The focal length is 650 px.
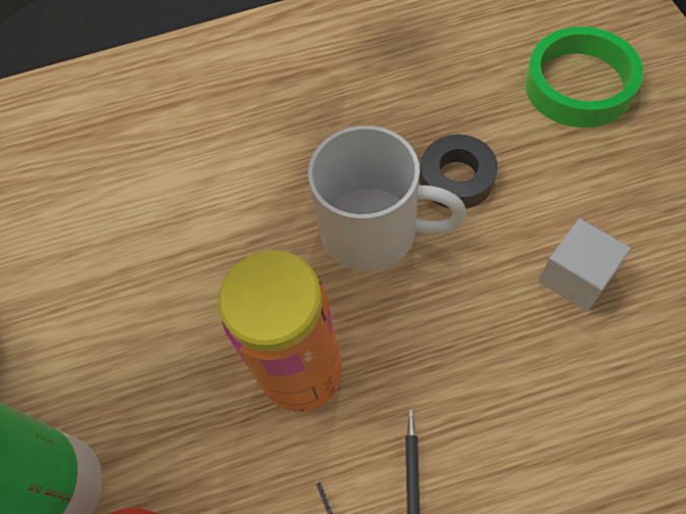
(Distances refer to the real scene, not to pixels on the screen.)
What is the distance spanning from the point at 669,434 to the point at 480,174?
0.764ft

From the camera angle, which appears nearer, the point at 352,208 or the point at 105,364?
the point at 105,364

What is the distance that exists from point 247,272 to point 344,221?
0.363 ft

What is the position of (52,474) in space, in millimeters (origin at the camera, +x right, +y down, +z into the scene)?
(-175, 131, 388)

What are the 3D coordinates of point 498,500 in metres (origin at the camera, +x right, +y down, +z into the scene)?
(0.103, 0.162, 0.434)

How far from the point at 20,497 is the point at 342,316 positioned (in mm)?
244

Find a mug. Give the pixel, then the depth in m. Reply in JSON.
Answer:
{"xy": [369, 187], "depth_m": 0.545}

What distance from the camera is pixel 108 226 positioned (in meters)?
0.55

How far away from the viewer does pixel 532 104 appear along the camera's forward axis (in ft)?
1.90

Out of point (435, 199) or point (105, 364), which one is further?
point (105, 364)

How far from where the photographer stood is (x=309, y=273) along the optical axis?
0.36 meters

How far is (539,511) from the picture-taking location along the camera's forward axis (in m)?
0.43

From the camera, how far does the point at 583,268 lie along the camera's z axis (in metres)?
0.46

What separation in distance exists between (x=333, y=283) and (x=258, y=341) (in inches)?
6.97

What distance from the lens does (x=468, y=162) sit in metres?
0.55

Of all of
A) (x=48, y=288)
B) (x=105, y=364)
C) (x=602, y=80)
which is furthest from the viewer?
(x=602, y=80)

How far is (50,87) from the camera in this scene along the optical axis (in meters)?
0.63

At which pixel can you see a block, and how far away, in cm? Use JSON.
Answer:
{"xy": [583, 264], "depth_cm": 46.1}

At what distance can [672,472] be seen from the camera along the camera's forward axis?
0.43m
